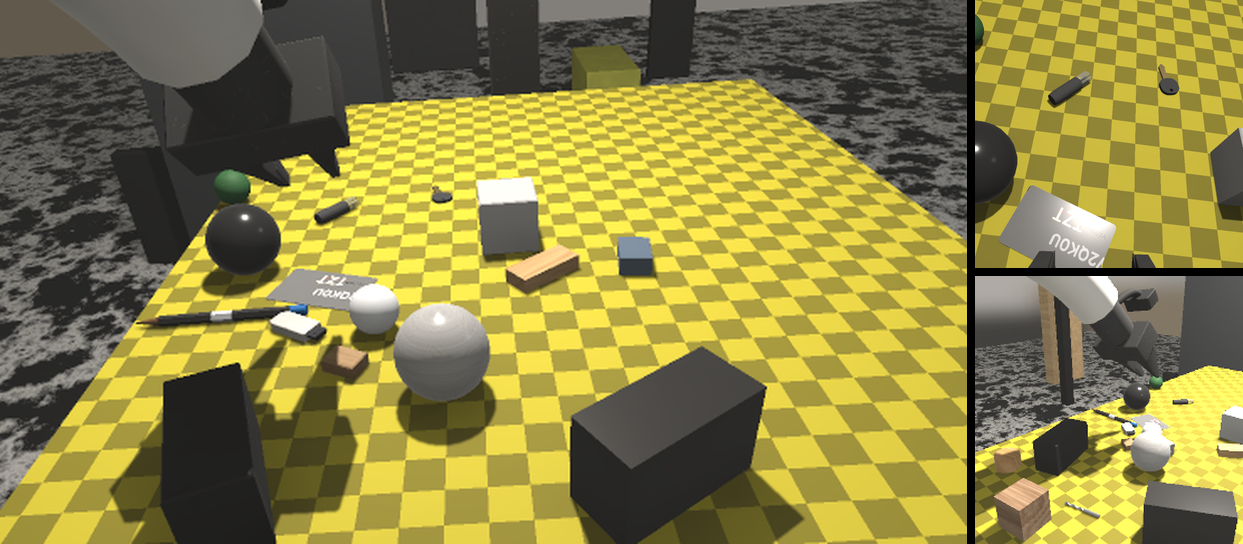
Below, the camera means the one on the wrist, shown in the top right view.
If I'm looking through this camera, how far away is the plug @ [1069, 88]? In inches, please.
Approximately 11.6 in.
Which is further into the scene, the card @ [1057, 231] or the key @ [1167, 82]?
The key.
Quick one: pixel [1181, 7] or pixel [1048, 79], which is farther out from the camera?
Pixel [1181, 7].
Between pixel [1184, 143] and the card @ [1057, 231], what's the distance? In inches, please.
Approximately 6.1 in.
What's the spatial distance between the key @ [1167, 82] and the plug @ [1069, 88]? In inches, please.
Approximately 4.6 in.
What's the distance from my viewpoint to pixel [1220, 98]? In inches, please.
Approximately 13.4 in.
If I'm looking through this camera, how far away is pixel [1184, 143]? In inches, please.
Approximately 11.8 in.
